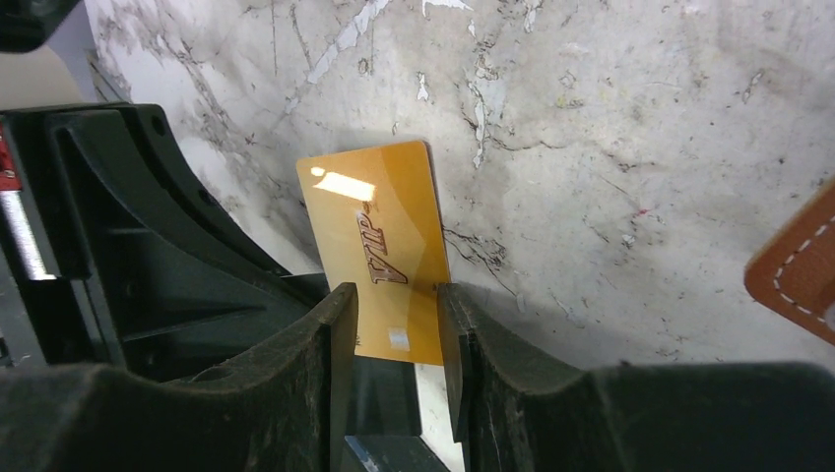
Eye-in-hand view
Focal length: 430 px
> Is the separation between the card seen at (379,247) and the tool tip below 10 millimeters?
No.
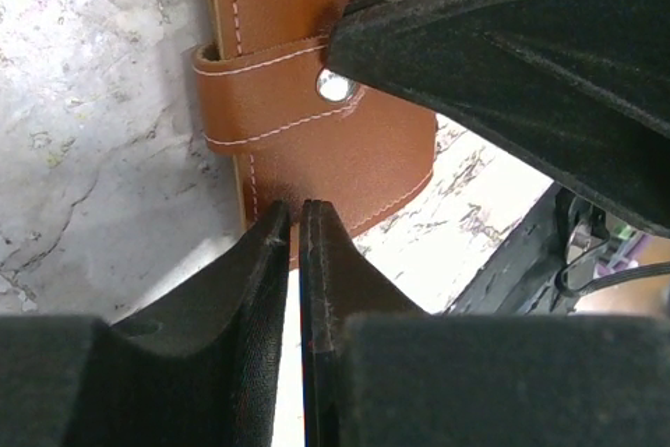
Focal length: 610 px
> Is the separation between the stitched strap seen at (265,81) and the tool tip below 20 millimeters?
No.
